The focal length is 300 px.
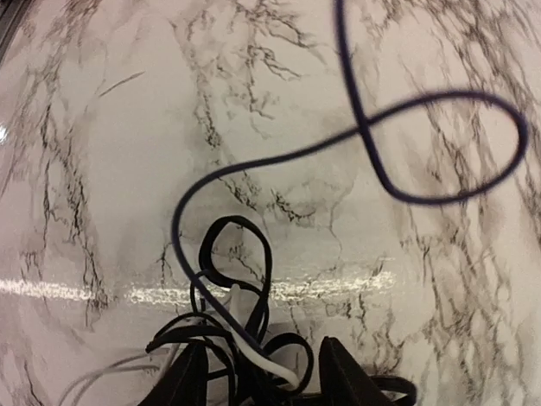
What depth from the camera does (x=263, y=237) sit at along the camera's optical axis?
130mm

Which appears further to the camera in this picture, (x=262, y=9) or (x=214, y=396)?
(x=262, y=9)

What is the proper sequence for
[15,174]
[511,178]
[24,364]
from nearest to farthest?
[24,364] < [15,174] < [511,178]

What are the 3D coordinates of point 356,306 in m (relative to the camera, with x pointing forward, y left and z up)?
(0.125, -0.039, -0.046)

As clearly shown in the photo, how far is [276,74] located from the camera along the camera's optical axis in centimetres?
15.2

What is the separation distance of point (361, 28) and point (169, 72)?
0.124 m

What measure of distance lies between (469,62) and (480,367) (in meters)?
0.203

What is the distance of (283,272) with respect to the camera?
0.127 m

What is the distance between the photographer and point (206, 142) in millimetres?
139

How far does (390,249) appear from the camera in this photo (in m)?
0.133

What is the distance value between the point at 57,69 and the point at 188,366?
0.192 m

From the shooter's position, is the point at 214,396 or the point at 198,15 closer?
the point at 214,396

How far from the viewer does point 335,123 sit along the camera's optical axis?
14.6 cm

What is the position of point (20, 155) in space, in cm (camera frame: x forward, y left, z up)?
(13.1, 14.8, 2.8)

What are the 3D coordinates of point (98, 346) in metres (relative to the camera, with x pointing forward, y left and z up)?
(0.112, 0.080, -0.067)

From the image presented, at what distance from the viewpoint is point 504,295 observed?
130mm

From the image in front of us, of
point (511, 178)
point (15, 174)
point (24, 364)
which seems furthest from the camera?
point (511, 178)

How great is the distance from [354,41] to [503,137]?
0.391 feet

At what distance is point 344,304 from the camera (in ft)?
0.411

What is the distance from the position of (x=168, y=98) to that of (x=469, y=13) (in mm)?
264

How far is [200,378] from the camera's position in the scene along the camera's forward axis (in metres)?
0.082

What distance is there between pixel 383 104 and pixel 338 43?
4.8cm
